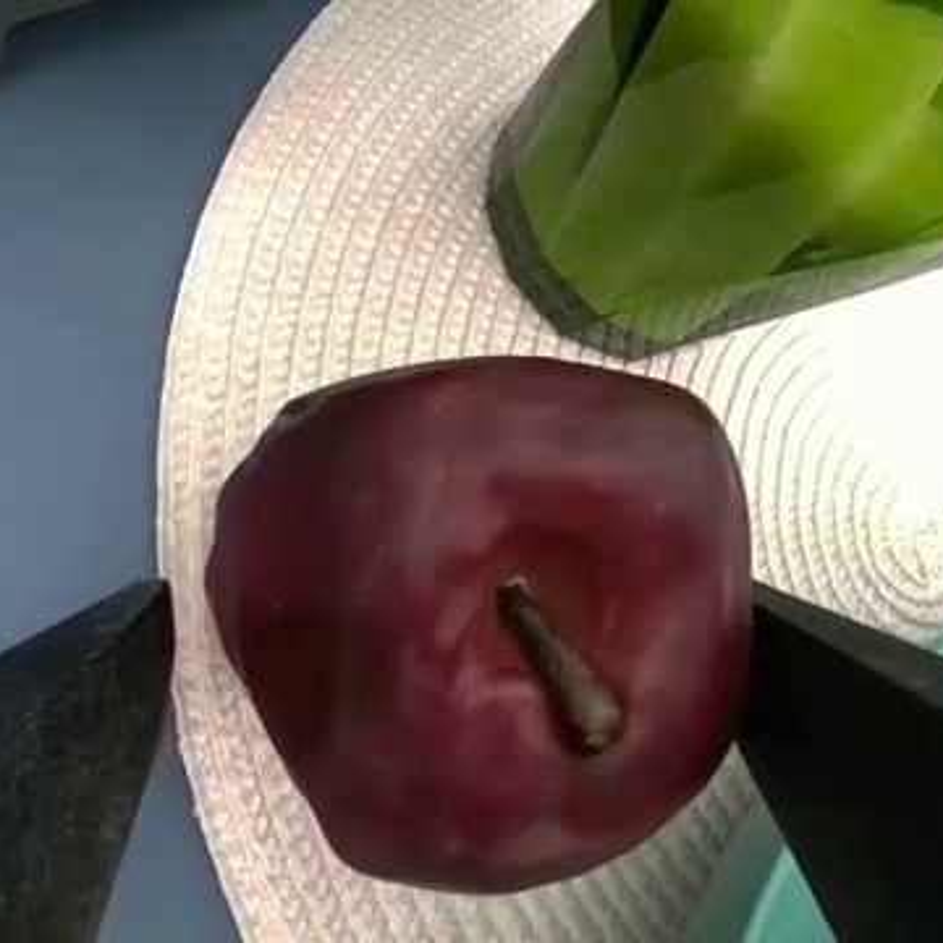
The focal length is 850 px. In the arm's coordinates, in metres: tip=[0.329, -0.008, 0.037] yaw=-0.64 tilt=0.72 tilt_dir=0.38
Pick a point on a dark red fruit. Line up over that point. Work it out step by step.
Dark red fruit: at (467, 616)
Going straight down, the gripper lands at: (436, 627)
Offset right in the image ≈ -0.012 m, ignoring height (the point only appears right of the landing spot because of the viewpoint)
Offset up in the image ≈ -0.001 m
Image right, in the arm's axes = (cos(yaw), sin(yaw)) = (cos(-0.64), sin(-0.64)) = (0.802, -0.597)
Image up, in the arm's axes = (-sin(yaw), cos(yaw)) = (0.597, 0.802)
Move = offset right × image right + offset up × image up = -0.012 × (0.802, -0.597) + (-0.001) × (0.597, 0.802) = (-0.010, 0.006) m
Goal = tip + move = (0.329, -0.008) + (-0.010, 0.006) = (0.319, -0.002) m
Length of the move = √((-0.010)² + 0.006²) = 0.012 m
Lined up to begin with (within 0.02 m)? 0.012 < 0.02, so yes
